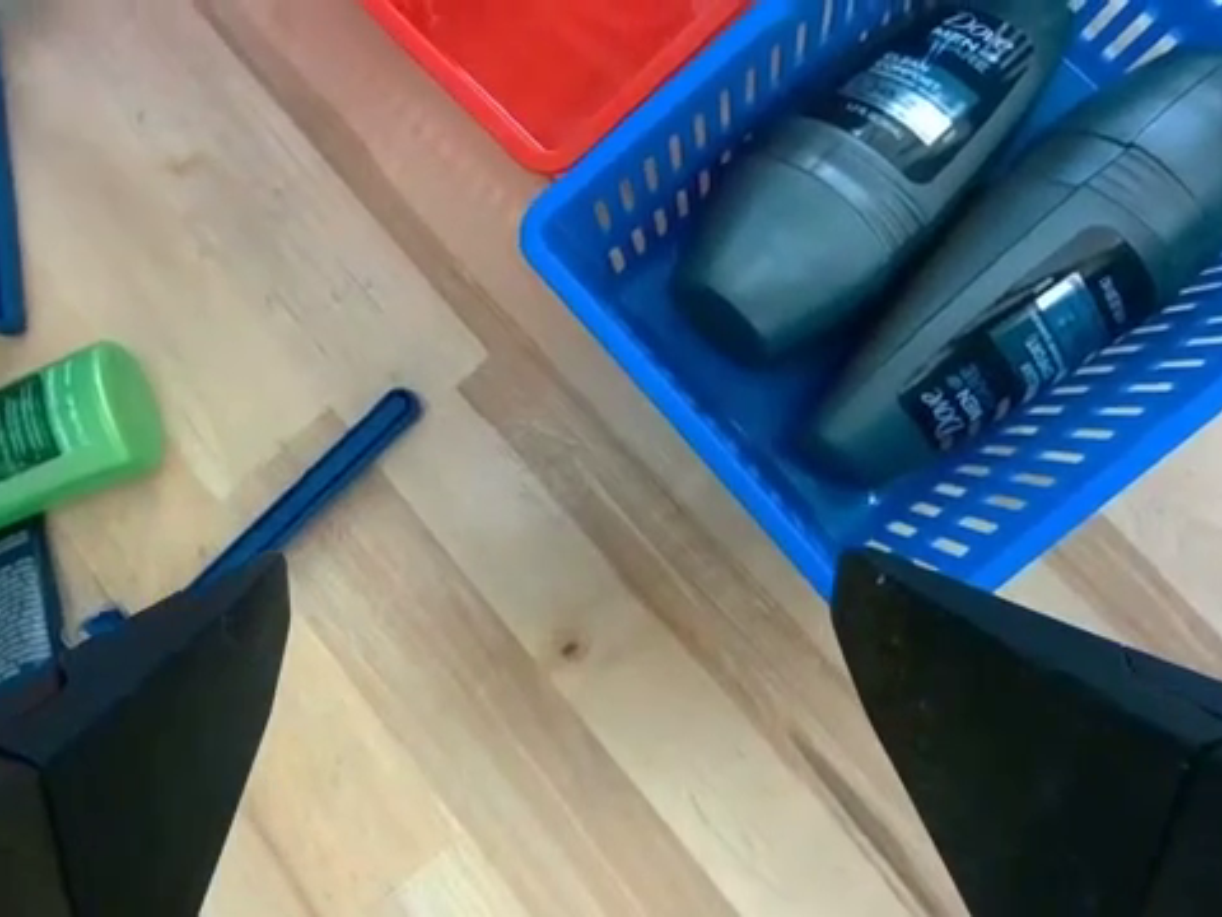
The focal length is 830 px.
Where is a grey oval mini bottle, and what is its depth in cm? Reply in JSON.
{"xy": [1121, 205], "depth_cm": 16.1}
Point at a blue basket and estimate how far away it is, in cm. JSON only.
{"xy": [978, 513], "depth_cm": 17.1}
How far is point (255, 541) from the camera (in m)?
0.222
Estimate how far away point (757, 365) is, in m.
0.191
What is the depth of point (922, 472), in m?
0.203
